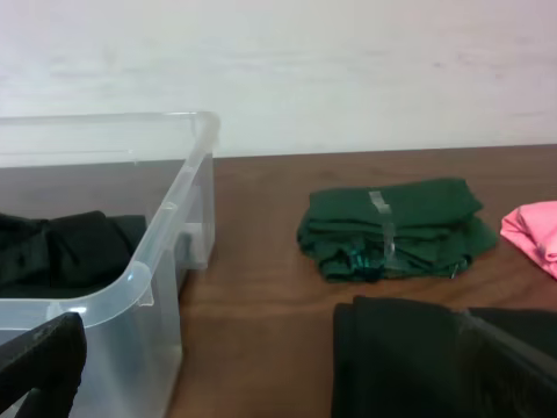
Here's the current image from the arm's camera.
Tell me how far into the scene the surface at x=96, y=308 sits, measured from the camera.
Roughly 17.0 cm
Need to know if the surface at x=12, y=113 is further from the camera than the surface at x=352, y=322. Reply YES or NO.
YES
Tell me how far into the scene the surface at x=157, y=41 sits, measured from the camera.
Roughly 53.3 cm
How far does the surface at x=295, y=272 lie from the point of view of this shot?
Roughly 37.5 cm
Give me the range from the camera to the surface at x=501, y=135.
Roughly 63.3 cm
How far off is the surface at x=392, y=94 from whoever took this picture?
Roughly 59.1 cm
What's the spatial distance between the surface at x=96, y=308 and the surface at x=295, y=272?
Roughly 22.9 cm
